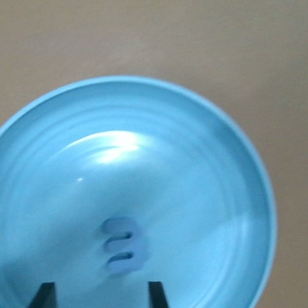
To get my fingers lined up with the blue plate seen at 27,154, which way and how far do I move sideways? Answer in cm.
left by 4.6 cm
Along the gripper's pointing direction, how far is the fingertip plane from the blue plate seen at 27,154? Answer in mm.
29 mm
